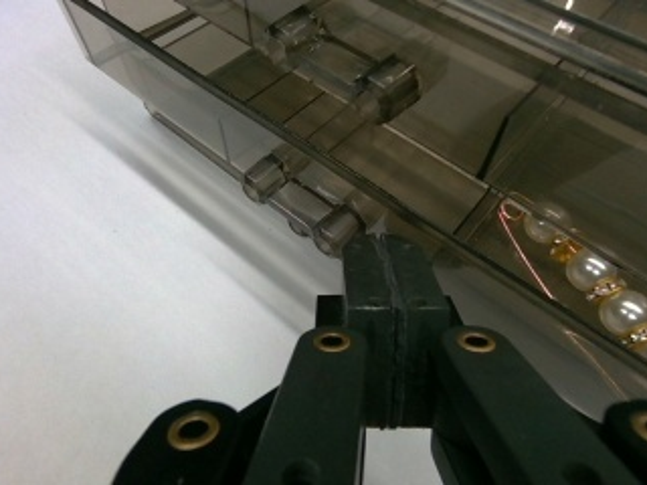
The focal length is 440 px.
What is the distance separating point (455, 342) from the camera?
0.069 metres

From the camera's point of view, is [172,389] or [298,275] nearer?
[172,389]

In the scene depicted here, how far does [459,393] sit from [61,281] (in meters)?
0.153

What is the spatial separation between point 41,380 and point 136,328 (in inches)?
1.25

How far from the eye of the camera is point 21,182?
188 millimetres

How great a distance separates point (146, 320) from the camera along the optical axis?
15.5 cm

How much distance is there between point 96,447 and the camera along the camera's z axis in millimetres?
134

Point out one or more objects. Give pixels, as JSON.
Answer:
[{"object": "clear handle", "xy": [304, 199]}]

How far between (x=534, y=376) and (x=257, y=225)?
0.131 metres

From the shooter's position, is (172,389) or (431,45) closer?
(431,45)

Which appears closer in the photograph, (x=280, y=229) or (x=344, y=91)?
(x=344, y=91)

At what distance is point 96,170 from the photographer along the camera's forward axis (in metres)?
0.192

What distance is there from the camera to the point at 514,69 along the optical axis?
0.241 feet

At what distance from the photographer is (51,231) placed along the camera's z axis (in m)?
0.176

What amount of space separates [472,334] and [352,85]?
5.3cm

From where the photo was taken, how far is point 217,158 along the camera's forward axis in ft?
0.617

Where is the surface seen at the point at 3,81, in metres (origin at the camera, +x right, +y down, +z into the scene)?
(-0.159, -0.080, 0.224)

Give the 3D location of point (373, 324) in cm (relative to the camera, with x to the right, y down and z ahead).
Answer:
(0.9, 1.4, 7.7)
